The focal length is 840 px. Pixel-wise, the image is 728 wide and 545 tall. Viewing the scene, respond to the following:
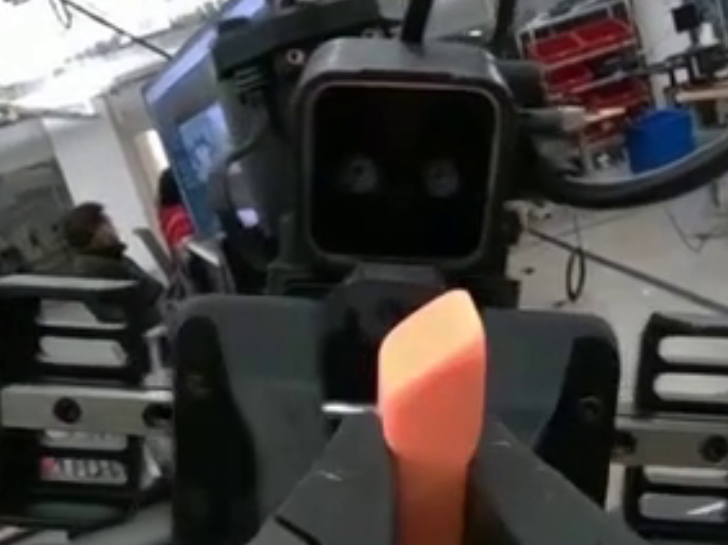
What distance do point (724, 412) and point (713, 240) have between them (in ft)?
16.789

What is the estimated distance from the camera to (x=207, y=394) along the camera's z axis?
0.165 m

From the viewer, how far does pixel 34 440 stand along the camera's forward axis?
191mm

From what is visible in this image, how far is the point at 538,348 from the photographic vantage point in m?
0.165

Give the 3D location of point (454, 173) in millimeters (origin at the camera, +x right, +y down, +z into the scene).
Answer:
(21, -23, 197)

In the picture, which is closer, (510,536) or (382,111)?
(510,536)

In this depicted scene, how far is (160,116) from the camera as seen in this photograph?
142.2 cm

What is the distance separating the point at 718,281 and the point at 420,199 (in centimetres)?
440.9

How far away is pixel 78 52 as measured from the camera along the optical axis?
4916 millimetres

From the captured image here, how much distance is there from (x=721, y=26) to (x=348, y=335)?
227.63 inches

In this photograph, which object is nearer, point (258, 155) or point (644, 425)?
point (644, 425)

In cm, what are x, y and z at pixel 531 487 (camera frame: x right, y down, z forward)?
(1.6, 2.1, 8.1)

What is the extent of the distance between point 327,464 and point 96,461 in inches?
4.83

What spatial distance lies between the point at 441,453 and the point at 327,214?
11.6 cm

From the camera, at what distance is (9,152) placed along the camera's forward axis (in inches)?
198.67

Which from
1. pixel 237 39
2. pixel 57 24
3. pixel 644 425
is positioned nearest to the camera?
pixel 644 425

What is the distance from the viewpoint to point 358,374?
17.3 centimetres

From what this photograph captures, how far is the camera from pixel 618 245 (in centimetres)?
534.6

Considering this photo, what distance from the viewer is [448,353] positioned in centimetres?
9.2

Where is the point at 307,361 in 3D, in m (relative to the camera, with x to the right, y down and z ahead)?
(-0.011, 0.018, 0.167)

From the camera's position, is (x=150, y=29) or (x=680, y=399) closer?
(x=680, y=399)

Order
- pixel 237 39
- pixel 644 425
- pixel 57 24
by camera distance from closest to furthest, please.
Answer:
pixel 644 425
pixel 237 39
pixel 57 24

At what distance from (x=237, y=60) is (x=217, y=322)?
0.372 feet
